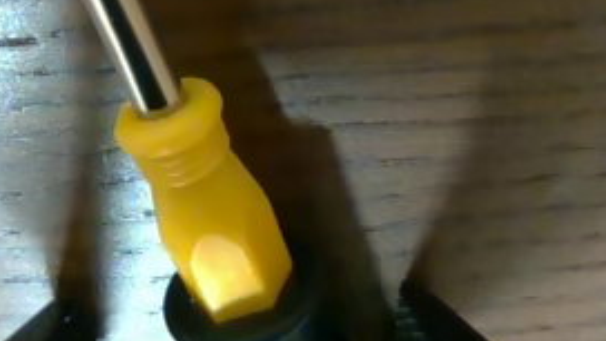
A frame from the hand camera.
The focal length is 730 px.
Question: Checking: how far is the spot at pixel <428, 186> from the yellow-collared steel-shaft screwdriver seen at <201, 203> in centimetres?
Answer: 2.9 cm

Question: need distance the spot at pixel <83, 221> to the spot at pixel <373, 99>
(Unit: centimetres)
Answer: 3.7 cm

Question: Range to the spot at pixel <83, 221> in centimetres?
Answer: 8.4 cm

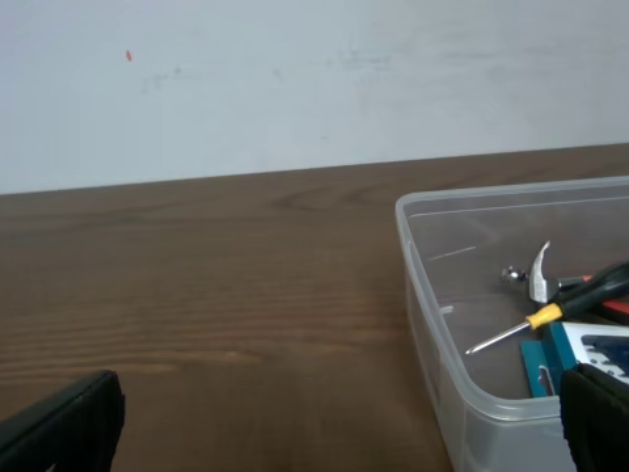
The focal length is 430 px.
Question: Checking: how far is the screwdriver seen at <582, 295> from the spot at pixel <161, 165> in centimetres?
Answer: 53.6 cm

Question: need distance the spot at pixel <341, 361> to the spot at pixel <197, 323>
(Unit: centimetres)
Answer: 12.9 cm

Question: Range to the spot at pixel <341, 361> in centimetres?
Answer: 31.4 cm

